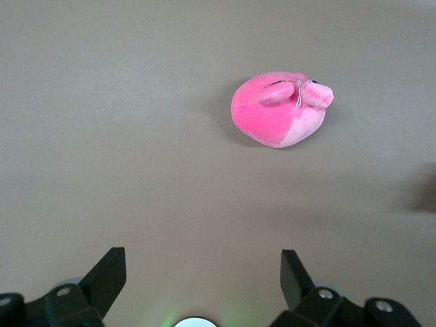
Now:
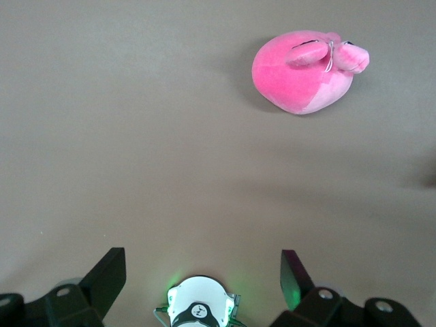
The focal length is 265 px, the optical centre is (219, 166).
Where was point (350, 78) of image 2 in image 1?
[322, 112]
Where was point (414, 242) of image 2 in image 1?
[410, 269]
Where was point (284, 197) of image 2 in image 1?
[273, 229]
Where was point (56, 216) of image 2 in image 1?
[46, 261]
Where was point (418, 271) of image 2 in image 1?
[420, 300]
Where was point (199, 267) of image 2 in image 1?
[194, 307]
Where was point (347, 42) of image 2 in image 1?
[311, 81]
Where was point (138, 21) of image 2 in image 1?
[125, 71]
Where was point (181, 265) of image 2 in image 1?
[174, 306]
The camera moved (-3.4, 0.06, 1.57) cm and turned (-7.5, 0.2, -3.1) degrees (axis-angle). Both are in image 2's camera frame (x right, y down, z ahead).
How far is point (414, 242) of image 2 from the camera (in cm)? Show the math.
Match in image 1: (410, 269)
Lens distortion: small
Corrected for the turn = (410, 269) rotated by (7.5, -0.2, 3.1) degrees = (396, 240)
Shift in x = 396 - 414 = -18 px
Pixels from centre = 396 - 219 = 177 px
Depth = (focal length · move right - pixels from centre · move ahead) / shift = (265 · (-3.4) - 177 · 1.57) / (-18) = (-901 - 277.89) / (-18) = -1178.89 / (-18) = 65.5 cm
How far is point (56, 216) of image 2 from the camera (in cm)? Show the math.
Match in image 1: (46, 261)
Lens distortion: small
Corrected for the turn = (46, 261) rotated by (7.5, -0.2, 3.1) degrees = (47, 215)
Shift in x = 47 - 56 = -9 px, too small to triangulate
Estimated depth ≈ 69.3 cm
